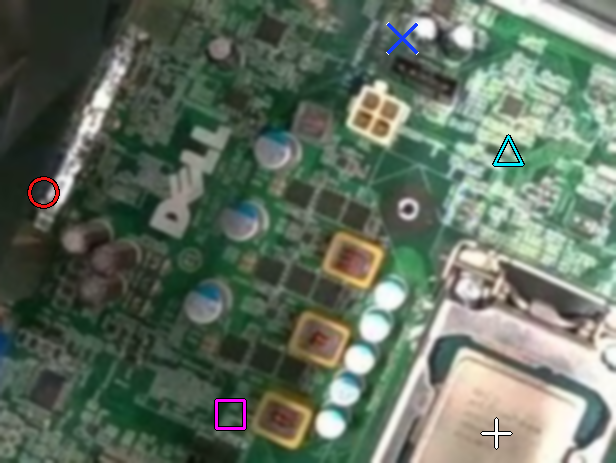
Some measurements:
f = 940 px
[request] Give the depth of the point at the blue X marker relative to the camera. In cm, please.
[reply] 20.7
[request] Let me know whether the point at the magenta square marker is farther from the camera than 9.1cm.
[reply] Yes.
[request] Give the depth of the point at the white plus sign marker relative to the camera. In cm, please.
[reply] 20.0
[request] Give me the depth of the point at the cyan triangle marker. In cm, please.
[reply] 20.4
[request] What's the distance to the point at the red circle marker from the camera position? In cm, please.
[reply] 21.8
